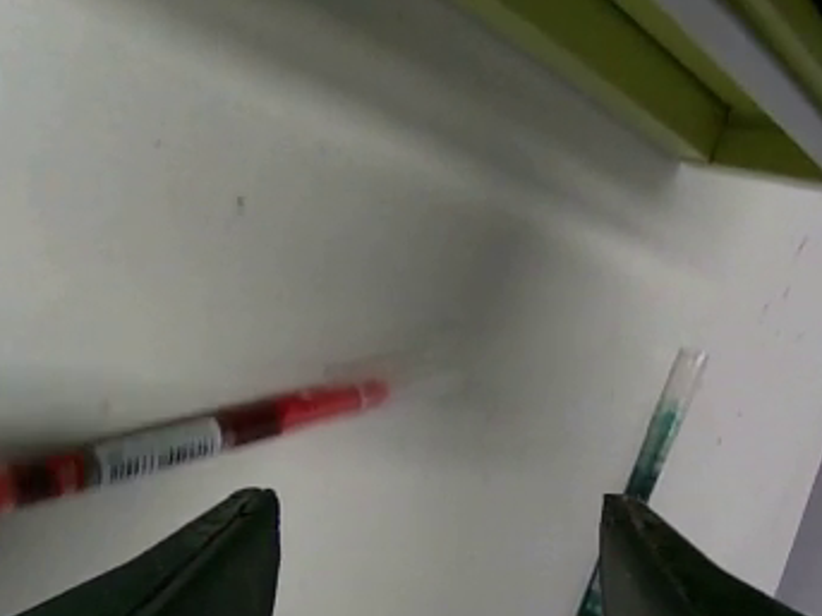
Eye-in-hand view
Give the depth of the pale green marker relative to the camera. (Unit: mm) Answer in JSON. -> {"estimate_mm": 412}
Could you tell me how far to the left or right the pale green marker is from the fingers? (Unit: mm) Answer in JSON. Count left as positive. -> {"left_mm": -99}
